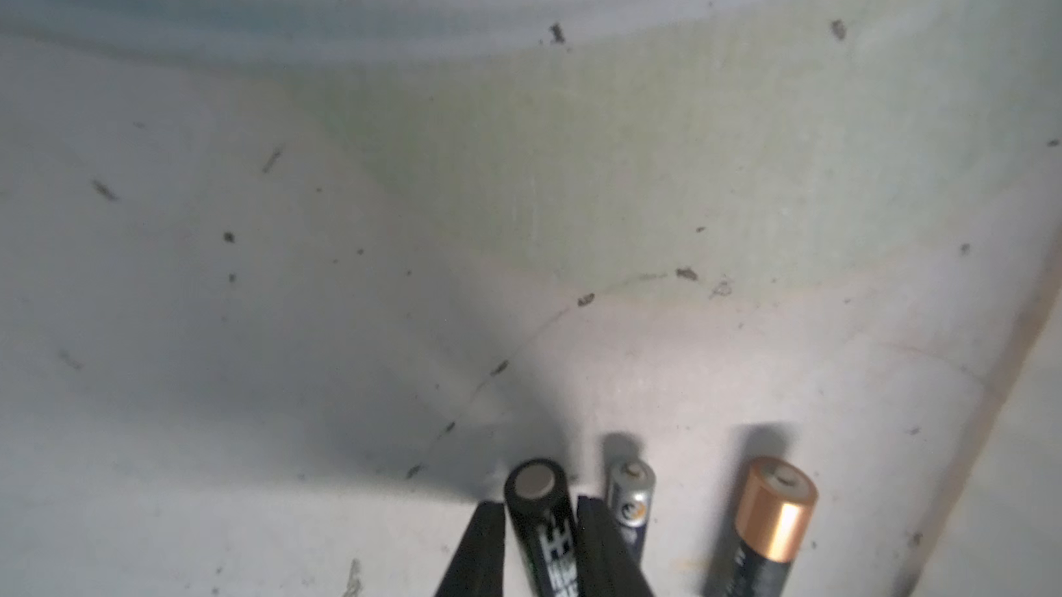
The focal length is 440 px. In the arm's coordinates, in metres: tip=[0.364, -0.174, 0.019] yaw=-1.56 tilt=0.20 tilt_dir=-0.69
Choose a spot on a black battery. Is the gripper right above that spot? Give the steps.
Black battery: pixel (544, 542)
Going straight down, the gripper lands at: (540, 504)
Error right in the image ≈ 0.000 m
Error up in the image ≈ -0.003 m
Image right, in the arm's axes = (cos(yaw), sin(yaw)) = (cos(-1.56), sin(-1.56)) = (0.011, -1.000)
Image up, in the arm's axes = (-sin(yaw), cos(yaw)) = (1.000, 0.011)
Move = error right × image right + error up × image up = 0.000 × (0.011, -1.000) + (-0.003) × (1.000, 0.011) = (-0.003, 0.000) m
Goal = tip + move = (0.364, -0.174) + (-0.003, 0.000) = (0.361, -0.174) m
Distance to move = √((-0.003)² + 0.000²) = 0.003 m
Lined up (within 0.02 m)? 0.003 < 0.02, so yes
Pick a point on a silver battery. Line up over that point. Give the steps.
Silver battery: pixel (631, 498)
Going straight down, the gripper lands at: (540, 504)
Error right in the image ≈ 0.020 m
Error up in the image ≈ -0.002 m
Image right, in the arm's axes = (cos(yaw), sin(yaw)) = (cos(-1.56), sin(-1.56)) = (0.011, -1.000)
Image up, in the arm's axes = (-sin(yaw), cos(yaw)) = (1.000, 0.011)
Move = error right × image right + error up × image up = 0.020 × (0.011, -1.000) + (-0.002) × (1.000, 0.011) = (-0.002, -0.020) m
Goal = tip + move = (0.364, -0.174) + (-0.002, -0.020) = (0.362, -0.194) m
Distance to move = √((-0.002)² + (-0.020)²) = 0.02010 m
Already lined up (within 0.02 m)? 0.02010 ≥ 0.02, so no
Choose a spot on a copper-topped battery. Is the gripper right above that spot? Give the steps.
Copper-topped battery: pixel (773, 515)
Going straight down, the gripper lands at: (540, 504)
Error right in the image ≈ 0.052 m
Error up in the image ≈ -0.006 m
Image right, in the arm's axes = (cos(yaw), sin(yaw)) = (cos(-1.56), sin(-1.56)) = (0.011, -1.000)
Image up, in the arm's axes = (-sin(yaw), cos(yaw)) = (1.000, 0.011)
Move = error right × image right + error up × image up = 0.052 × (0.011, -1.000) + (-0.006) × (1.000, 0.011) = (-0.005, -0.052) m
Goal = tip + move = (0.364, -0.174) + (-0.005, -0.052) = (0.359, -0.226) m
Distance to move = √((-0.005)² + (-0.052)²) = 0.052 m
Lined up (within 0.02 m)? 0.052 ≥ 0.02, so no
